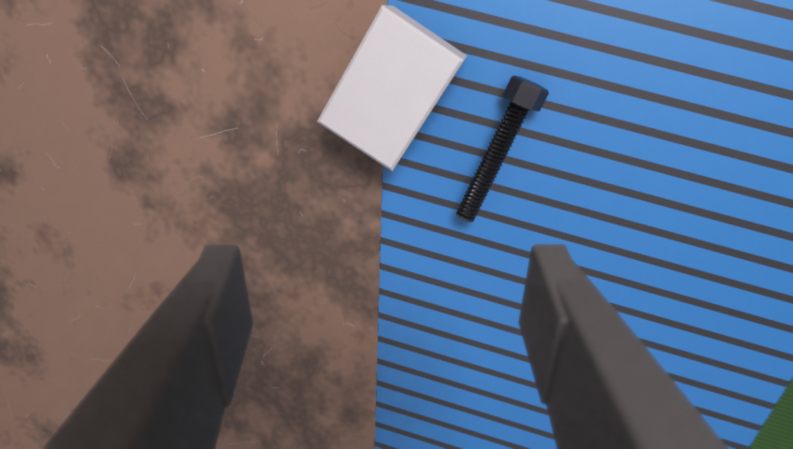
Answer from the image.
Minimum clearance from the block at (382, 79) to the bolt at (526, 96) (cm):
1.7
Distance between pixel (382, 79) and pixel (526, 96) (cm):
4.9
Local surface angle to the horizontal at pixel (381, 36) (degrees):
0
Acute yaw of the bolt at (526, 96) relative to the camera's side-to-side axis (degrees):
68
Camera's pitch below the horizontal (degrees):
67
